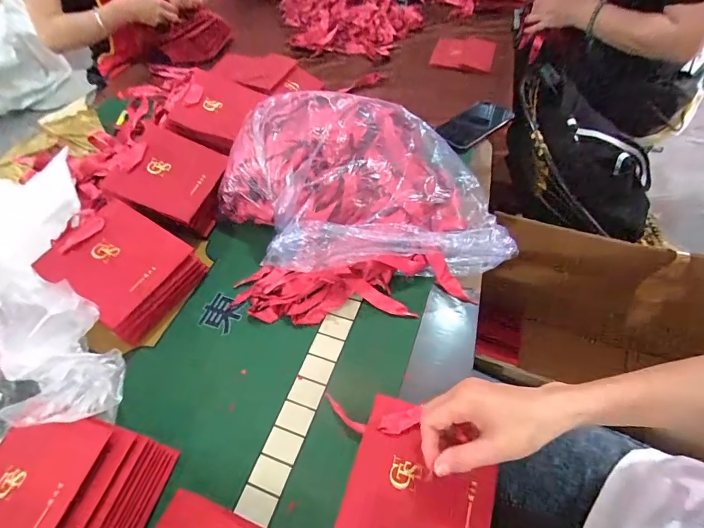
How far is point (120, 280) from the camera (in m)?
0.492
